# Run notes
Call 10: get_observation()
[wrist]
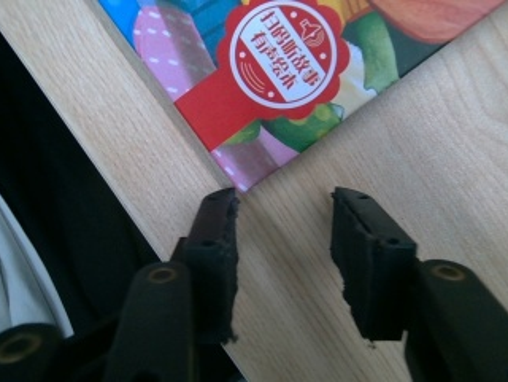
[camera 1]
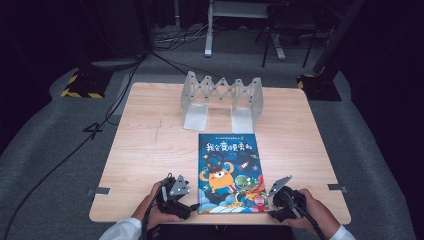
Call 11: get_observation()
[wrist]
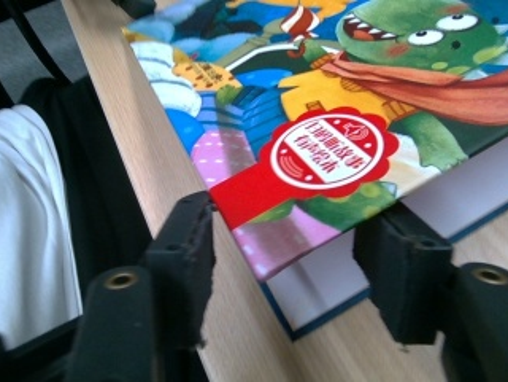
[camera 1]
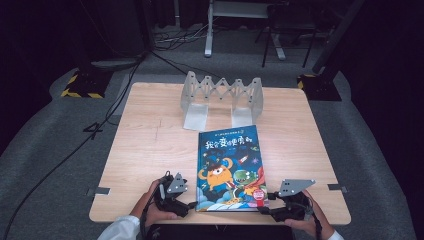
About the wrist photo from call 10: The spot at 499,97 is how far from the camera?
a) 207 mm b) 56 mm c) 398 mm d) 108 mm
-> d
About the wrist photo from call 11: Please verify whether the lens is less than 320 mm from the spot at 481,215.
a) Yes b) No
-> a
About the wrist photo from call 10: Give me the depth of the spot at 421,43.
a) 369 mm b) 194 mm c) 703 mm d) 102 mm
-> d
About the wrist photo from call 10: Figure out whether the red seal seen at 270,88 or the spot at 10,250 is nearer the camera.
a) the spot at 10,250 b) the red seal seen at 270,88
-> b
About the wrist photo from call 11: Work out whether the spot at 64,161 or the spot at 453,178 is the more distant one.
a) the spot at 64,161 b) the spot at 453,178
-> a
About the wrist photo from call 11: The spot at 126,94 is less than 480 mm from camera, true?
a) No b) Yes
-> b
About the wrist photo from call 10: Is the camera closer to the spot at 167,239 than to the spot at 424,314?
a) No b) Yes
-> a
